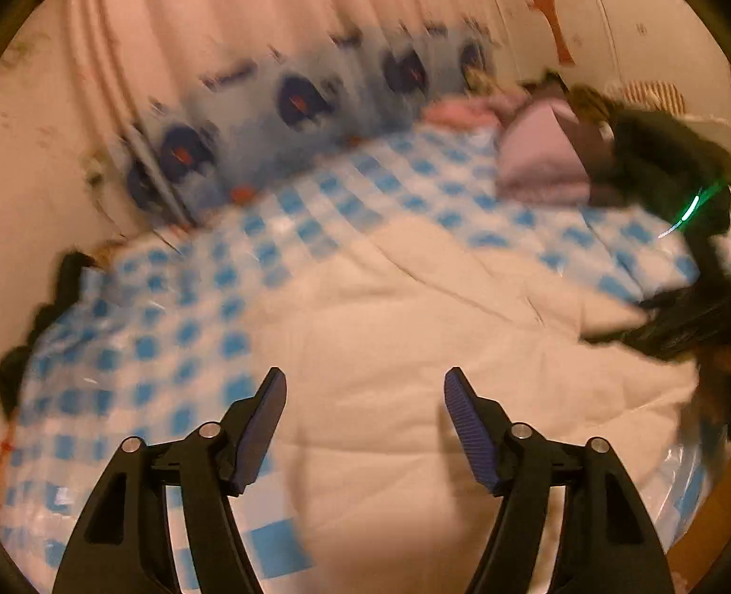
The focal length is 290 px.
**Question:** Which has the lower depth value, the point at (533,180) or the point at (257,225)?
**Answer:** point at (533,180)

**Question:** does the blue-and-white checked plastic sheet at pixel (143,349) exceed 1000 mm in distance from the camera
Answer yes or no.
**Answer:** no

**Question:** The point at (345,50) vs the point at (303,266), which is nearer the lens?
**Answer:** point at (303,266)

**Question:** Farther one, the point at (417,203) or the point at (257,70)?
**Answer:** point at (257,70)

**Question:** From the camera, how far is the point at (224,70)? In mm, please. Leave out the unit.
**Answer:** 673

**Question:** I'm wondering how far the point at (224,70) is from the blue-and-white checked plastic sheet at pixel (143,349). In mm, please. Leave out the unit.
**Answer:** 892

